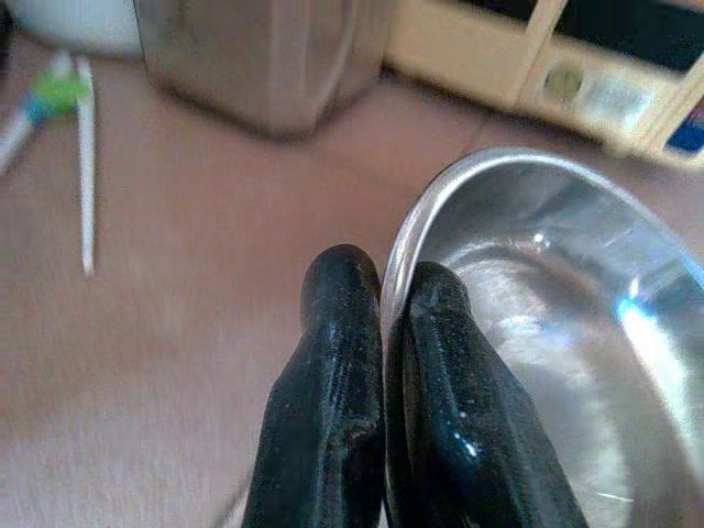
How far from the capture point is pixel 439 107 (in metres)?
0.303

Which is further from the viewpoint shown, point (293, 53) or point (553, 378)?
point (293, 53)

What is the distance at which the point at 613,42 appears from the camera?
0.241 m

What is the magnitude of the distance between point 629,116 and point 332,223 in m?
0.193

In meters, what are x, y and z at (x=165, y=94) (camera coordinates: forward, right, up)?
(0.265, -0.115, 0.103)

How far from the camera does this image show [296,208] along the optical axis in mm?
225

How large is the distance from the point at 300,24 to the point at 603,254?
16.3cm

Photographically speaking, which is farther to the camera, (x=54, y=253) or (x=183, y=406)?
(x=54, y=253)

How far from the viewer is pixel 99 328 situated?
0.168 metres

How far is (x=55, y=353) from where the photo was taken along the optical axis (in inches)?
6.25

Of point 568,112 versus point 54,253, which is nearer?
point 54,253

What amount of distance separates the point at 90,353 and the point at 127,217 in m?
0.069

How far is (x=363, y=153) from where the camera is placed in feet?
0.854

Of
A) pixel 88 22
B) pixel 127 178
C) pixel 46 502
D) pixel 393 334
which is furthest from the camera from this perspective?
pixel 88 22

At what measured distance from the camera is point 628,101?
258 mm

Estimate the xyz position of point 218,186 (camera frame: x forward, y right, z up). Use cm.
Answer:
(22.5, -7.0, 4.0)

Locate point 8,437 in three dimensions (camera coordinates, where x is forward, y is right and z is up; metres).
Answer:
(0.139, -0.110, -0.054)

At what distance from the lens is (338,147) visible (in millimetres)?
259

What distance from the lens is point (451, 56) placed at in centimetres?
28.4

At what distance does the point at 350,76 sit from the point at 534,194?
5.42 inches

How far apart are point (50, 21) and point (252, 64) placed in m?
0.150

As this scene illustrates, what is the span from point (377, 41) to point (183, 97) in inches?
4.71

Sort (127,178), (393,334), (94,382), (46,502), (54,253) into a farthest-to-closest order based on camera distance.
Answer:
1. (127,178)
2. (54,253)
3. (94,382)
4. (46,502)
5. (393,334)
